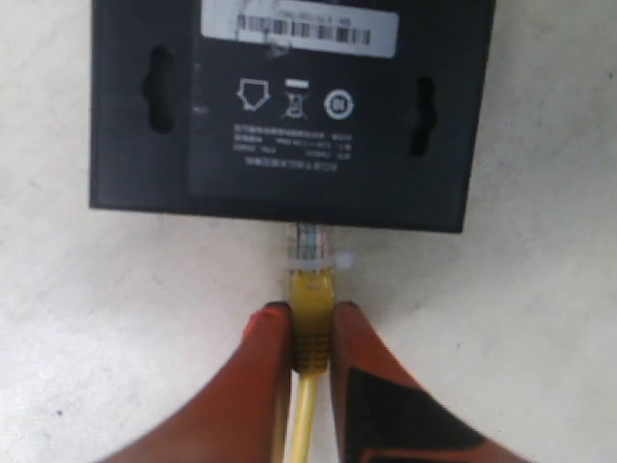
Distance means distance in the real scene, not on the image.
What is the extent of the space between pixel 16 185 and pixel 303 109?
3.13 inches

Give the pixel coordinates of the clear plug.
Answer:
(308, 246)

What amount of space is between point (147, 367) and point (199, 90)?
0.275 feet

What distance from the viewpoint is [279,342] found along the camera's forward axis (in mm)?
94

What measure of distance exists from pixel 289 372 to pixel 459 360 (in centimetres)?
6.3

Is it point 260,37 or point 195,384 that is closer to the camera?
point 260,37

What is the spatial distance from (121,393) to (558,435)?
13.8cm

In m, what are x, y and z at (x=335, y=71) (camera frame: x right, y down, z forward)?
(0.006, -0.028, 0.098)

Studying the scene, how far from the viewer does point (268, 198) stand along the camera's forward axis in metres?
0.101

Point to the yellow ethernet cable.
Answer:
(312,307)

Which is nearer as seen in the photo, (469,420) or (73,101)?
(73,101)

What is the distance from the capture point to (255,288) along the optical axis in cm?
13.5

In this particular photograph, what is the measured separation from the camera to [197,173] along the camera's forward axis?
0.323 ft

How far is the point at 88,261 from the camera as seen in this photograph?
5.07 inches

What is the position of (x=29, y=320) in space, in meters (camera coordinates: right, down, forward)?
(-0.075, 0.030, 0.130)

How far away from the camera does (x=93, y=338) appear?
132 mm

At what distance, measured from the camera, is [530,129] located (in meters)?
0.135

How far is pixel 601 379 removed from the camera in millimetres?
155

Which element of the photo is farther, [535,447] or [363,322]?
[535,447]
